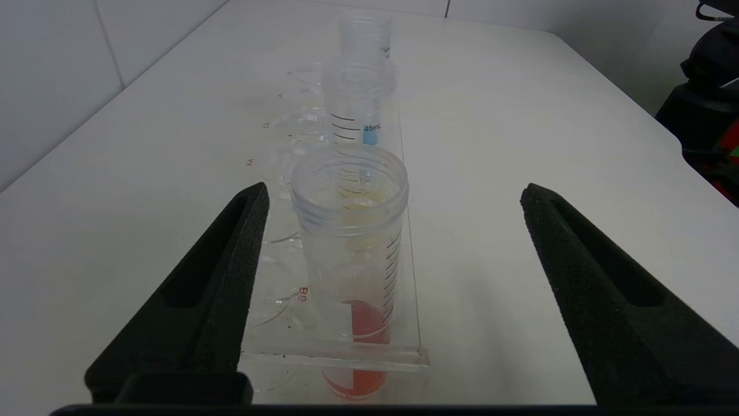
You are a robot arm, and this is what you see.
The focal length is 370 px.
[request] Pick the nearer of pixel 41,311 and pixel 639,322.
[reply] Pixel 639,322
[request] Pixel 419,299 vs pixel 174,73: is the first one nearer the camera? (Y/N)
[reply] Y
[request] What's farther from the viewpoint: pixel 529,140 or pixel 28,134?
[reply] Pixel 529,140
